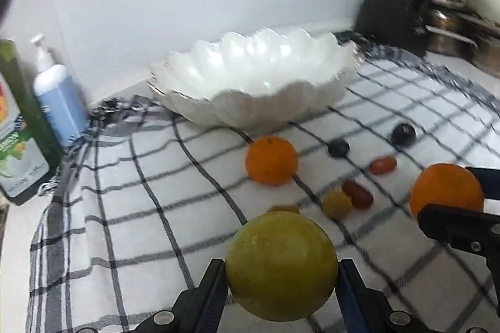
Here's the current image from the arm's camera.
Measured across, the yellow-green fruit at (280, 258) comes to 43 mm.
In this image, the depth of the white scalloped bowl at (265, 78) is roughly 413 mm.
Comparing the yellow-green fruit at (280, 258) and the checked cloth at (152, 196), the smaller distance from the camera belongs to the yellow-green fruit.
